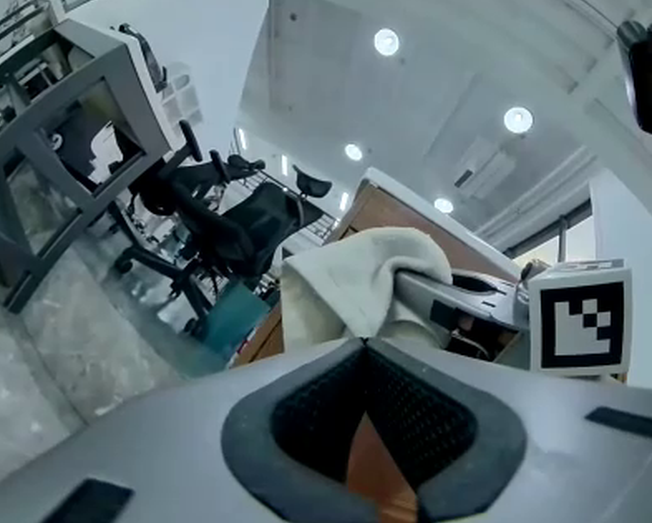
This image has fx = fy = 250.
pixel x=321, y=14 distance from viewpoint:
4.2m
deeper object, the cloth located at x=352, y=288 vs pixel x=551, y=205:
pixel x=551, y=205
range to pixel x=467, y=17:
1.2m
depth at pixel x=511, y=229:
5.0m
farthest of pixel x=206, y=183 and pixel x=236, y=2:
pixel x=236, y=2
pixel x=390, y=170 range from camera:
6.9m
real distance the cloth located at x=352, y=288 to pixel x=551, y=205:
5.9m
